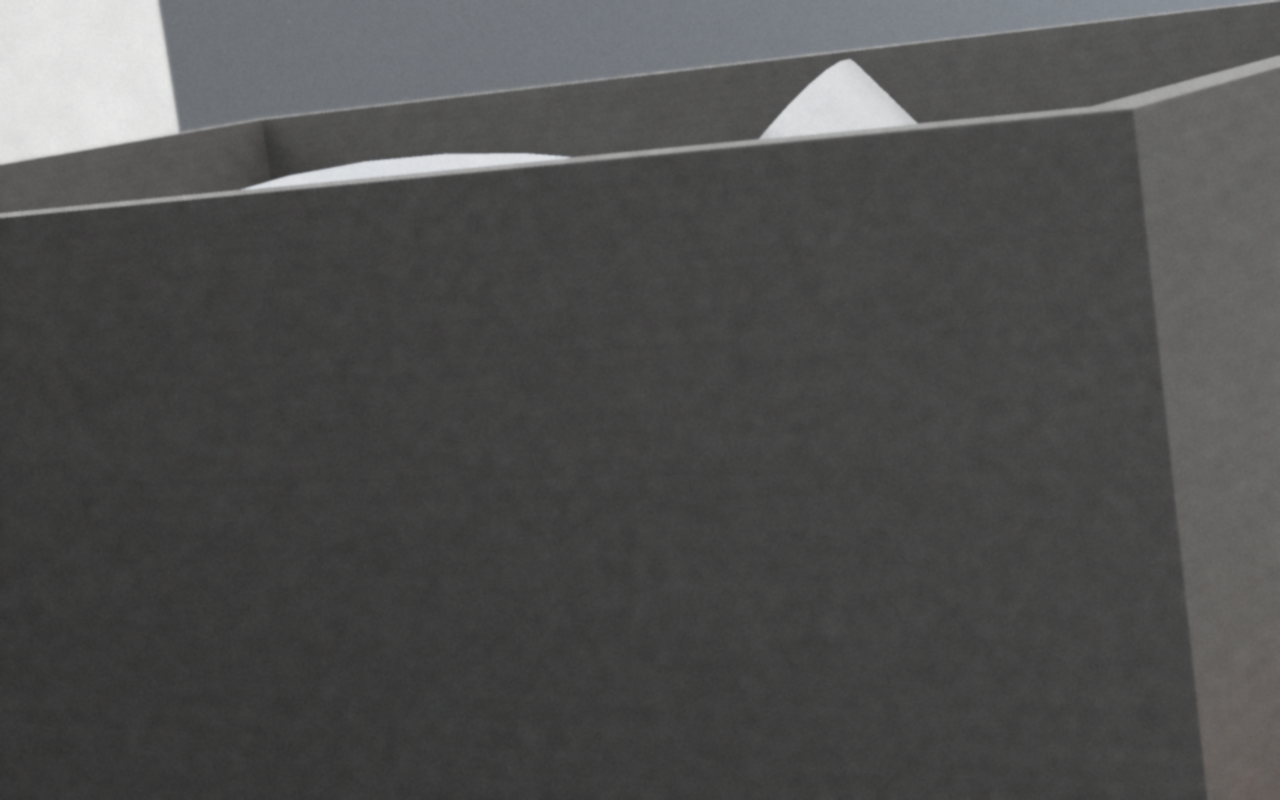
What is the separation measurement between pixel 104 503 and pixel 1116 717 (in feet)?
0.566

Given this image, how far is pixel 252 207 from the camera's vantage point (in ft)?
1.311

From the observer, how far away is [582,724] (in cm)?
38.5

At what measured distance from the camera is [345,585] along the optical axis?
15.93 inches

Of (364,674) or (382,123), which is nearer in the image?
(364,674)

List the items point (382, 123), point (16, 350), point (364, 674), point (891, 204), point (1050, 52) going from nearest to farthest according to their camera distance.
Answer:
point (891, 204) → point (364, 674) → point (16, 350) → point (1050, 52) → point (382, 123)

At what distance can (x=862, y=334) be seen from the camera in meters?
0.348

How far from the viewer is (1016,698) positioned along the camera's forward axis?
34.6cm

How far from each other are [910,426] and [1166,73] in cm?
30.2

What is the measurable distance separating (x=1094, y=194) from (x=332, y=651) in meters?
0.145

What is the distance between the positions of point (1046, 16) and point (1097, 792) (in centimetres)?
88.2

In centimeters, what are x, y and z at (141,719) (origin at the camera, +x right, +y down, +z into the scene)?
(-8.0, 5.2, 43.4)

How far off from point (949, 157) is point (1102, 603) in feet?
0.193

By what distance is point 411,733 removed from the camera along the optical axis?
1.323ft

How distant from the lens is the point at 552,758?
0.390 metres

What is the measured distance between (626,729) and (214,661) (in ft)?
0.253

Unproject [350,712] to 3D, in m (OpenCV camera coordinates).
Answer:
(-0.044, 0.048, 0.409)

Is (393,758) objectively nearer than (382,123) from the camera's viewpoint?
Yes

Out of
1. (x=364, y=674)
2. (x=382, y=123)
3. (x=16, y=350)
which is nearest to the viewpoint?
(x=364, y=674)

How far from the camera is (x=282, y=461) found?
407mm

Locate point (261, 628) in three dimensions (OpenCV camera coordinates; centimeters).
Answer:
(-5.8, 3.5, 41.6)

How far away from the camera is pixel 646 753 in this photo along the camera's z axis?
14.97 inches

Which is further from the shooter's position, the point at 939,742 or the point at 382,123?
the point at 382,123
